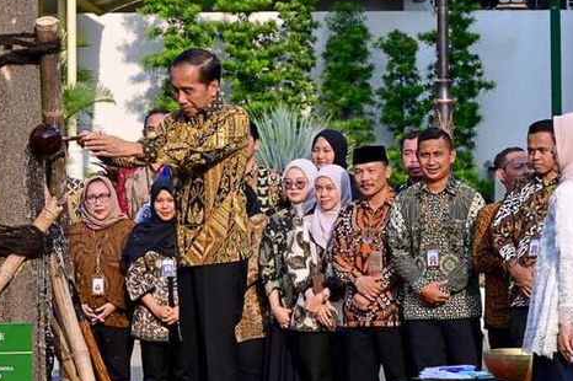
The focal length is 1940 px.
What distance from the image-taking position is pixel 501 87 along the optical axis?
27399mm

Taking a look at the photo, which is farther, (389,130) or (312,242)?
(389,130)

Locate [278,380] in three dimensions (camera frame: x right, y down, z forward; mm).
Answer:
(-56, 1311, 13448)

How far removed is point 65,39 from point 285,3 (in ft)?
18.5

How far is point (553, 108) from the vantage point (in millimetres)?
26424

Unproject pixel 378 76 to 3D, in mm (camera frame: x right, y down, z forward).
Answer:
(1261, -1570, 26912)

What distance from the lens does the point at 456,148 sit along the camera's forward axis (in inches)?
1058

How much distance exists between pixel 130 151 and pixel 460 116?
18.6m

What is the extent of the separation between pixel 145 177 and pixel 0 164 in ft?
30.7

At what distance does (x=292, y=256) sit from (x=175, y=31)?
42.8 feet

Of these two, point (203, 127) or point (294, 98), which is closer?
point (203, 127)

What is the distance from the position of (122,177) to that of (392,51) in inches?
352

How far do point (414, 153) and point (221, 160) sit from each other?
149 inches

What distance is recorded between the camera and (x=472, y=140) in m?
27.3

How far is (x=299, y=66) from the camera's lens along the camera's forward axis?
26.4 meters

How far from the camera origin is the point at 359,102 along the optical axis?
1041 inches

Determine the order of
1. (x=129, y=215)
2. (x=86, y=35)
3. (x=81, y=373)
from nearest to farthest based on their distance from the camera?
(x=81, y=373) < (x=129, y=215) < (x=86, y=35)

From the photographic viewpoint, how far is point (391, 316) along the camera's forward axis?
502 inches

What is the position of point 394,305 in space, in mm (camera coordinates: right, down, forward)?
(699, 748, 12729)

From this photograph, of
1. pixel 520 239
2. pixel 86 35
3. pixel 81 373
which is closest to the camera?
pixel 81 373

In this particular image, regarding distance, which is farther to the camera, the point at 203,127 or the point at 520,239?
the point at 520,239

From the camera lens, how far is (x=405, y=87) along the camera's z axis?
2656cm

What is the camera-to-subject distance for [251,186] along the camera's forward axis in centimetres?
977
